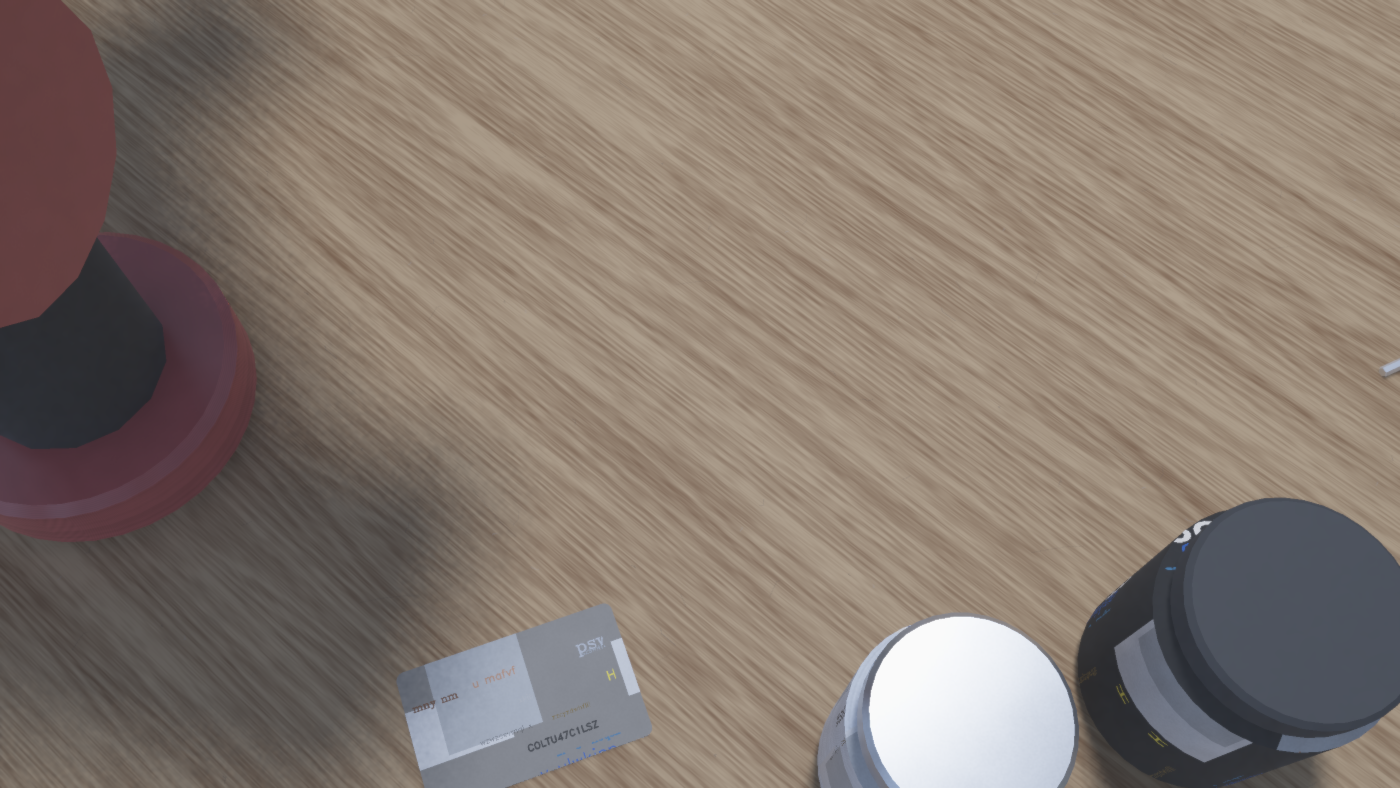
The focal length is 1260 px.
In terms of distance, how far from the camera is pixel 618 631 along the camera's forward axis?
0.490 m

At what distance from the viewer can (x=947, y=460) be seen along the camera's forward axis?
52.6 centimetres

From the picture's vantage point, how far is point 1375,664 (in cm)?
38.6

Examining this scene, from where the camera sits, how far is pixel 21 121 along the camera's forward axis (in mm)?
351

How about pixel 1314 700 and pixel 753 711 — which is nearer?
pixel 1314 700

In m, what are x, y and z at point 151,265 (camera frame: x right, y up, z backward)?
(-0.224, 0.052, -0.513)

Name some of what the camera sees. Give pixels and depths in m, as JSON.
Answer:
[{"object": "jar", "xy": [1246, 645], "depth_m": 0.388}]

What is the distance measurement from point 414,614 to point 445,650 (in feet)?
0.063

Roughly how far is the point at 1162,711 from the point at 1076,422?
0.148 meters

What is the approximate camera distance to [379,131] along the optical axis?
0.587 m

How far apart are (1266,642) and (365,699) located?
1.038 ft

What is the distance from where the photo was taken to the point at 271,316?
0.544 meters

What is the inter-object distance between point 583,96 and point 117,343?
0.805 feet

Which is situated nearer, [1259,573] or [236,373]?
[1259,573]

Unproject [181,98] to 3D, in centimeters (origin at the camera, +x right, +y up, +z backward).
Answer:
(-24.4, 13.9, -59.2)

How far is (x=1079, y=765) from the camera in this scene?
1.559 feet

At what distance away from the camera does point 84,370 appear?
446 millimetres

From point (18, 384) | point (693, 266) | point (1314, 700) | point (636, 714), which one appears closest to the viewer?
point (1314, 700)
